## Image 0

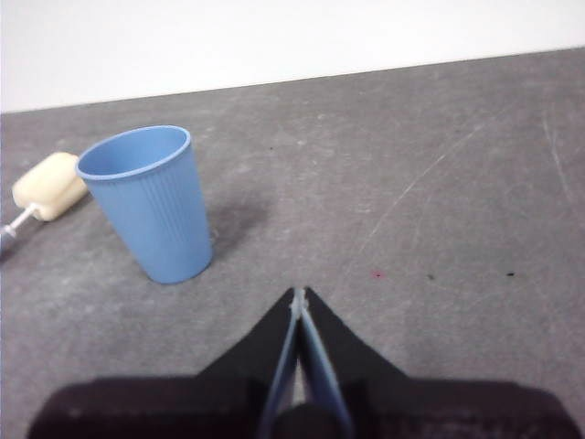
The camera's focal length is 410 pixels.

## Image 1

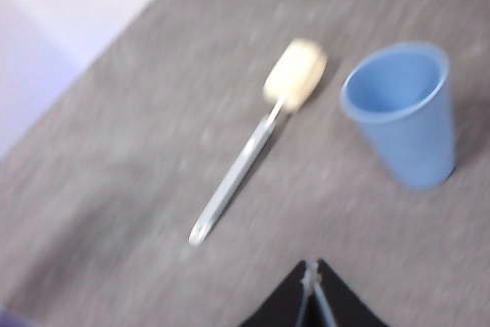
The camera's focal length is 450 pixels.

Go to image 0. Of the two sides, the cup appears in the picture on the left.
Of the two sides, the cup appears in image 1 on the right.
